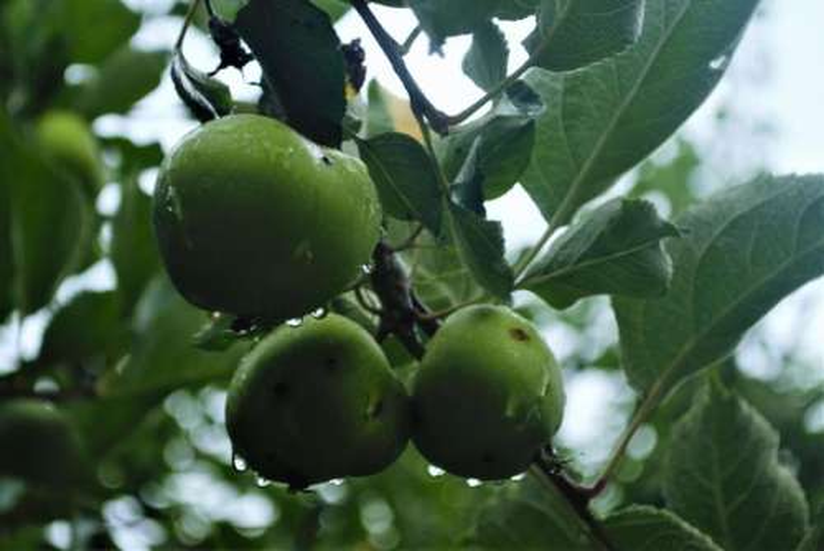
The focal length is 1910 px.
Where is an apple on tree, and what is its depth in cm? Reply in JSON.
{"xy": [317, 405], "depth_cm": 52.2}
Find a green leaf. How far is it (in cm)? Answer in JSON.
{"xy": [607, 256], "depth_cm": 56.3}
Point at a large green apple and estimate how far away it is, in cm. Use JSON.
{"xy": [262, 218], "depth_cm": 47.3}
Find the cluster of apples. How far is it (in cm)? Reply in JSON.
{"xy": [335, 367], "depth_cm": 52.5}
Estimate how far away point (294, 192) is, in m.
0.475
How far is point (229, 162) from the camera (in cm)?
47.5
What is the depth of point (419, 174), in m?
0.522
